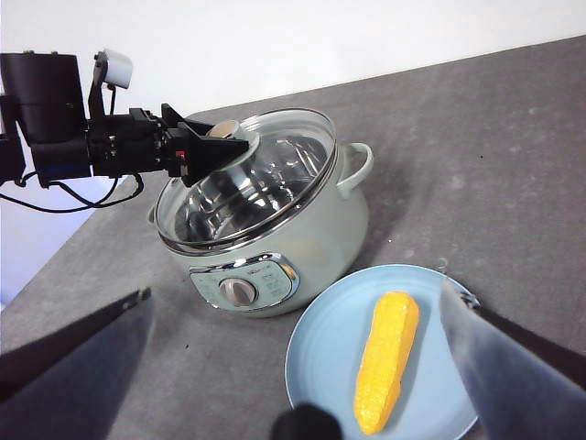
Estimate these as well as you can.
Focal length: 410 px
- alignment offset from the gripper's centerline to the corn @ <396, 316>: Right: 91 millimetres and down: 156 millimetres
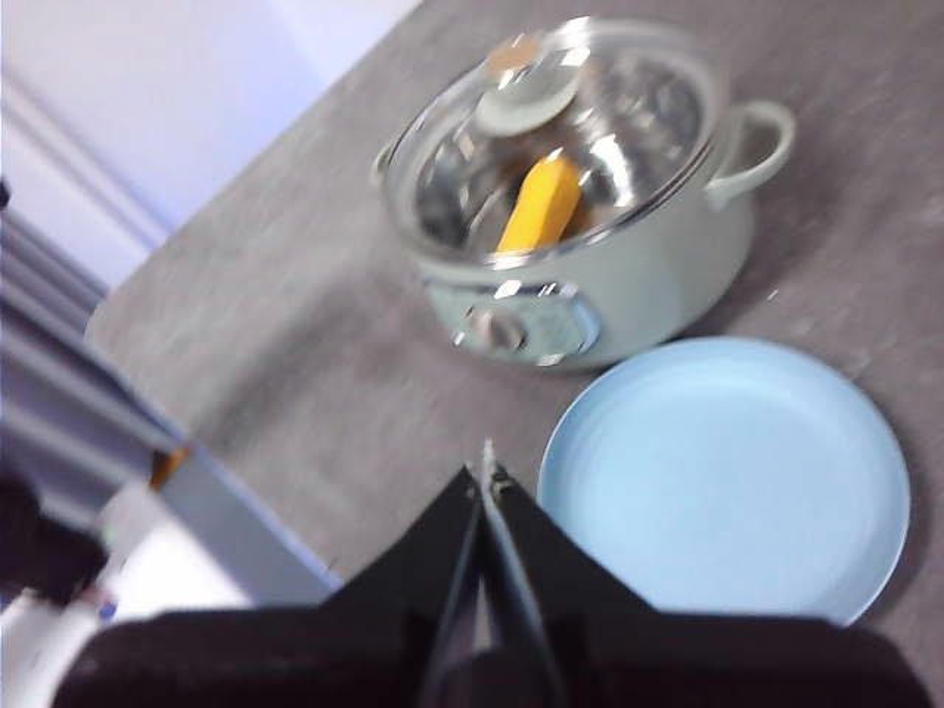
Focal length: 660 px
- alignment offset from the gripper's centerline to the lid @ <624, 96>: Right: 105 millimetres and up: 70 millimetres
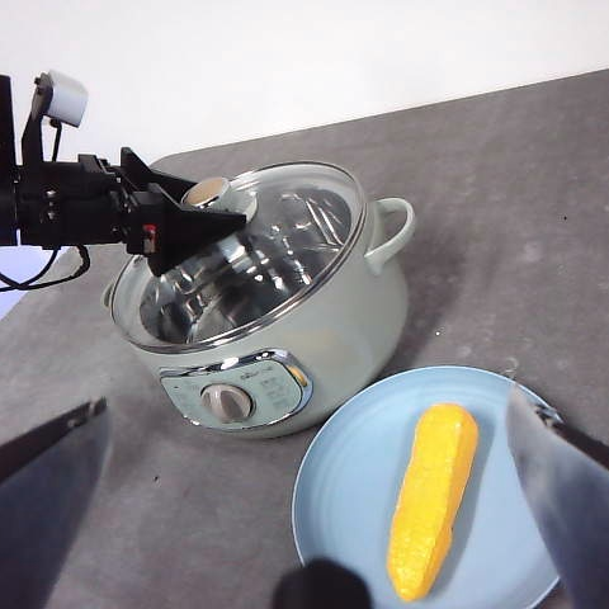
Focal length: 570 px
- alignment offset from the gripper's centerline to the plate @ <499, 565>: Right: 115 millimetres and down: 208 millimetres
